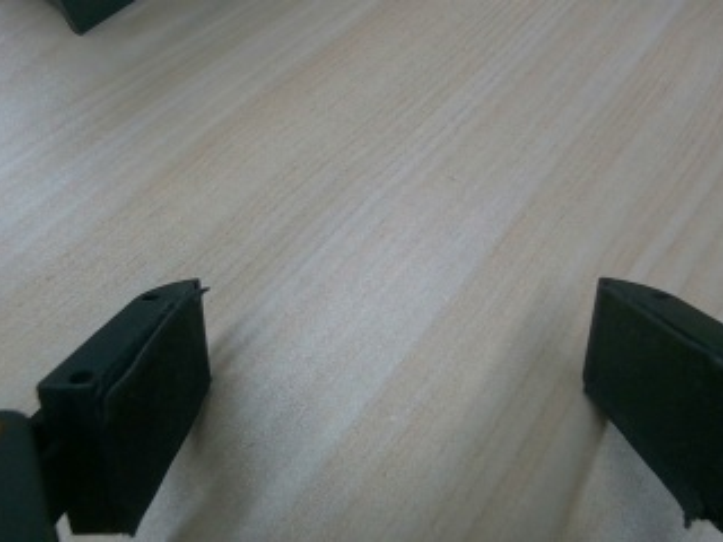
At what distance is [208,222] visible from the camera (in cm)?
12.2

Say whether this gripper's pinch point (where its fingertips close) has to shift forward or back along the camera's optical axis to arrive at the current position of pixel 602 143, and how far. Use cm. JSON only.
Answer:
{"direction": "forward", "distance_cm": 2.3}

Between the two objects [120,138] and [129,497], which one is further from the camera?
[120,138]

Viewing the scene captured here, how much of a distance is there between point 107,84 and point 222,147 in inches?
1.81

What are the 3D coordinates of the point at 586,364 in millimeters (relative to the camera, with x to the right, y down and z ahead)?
(46, 19, 101)

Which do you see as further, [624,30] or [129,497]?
[624,30]

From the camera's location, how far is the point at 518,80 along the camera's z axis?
0.488ft

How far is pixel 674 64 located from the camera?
153mm

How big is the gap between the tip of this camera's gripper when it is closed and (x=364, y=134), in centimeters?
5.2

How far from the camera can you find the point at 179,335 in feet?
0.250

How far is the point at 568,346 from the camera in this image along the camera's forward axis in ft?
0.353

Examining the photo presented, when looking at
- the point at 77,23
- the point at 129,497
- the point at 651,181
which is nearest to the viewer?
the point at 129,497

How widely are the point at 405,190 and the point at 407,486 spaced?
71 millimetres

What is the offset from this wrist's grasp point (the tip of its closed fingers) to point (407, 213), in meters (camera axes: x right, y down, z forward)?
(0.003, -0.022, 0.011)

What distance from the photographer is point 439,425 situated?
99mm

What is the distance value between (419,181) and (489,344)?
47 millimetres

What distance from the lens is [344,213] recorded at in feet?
0.407

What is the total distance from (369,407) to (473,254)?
45 millimetres

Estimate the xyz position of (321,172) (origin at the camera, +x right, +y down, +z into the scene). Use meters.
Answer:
(-0.011, -0.026, 0.130)

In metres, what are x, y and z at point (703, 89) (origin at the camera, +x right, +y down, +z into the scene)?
(0.104, -0.055, 0.148)

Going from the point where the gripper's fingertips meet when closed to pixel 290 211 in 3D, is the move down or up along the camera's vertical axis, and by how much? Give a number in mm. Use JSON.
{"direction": "up", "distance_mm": 23}

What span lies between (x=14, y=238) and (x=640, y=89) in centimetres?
17.8

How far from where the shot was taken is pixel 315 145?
13.5 cm

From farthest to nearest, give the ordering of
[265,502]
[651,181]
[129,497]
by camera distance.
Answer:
[651,181] → [265,502] → [129,497]

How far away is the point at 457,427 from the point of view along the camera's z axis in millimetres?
99

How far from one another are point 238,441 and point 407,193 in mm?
72

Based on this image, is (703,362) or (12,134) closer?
(703,362)
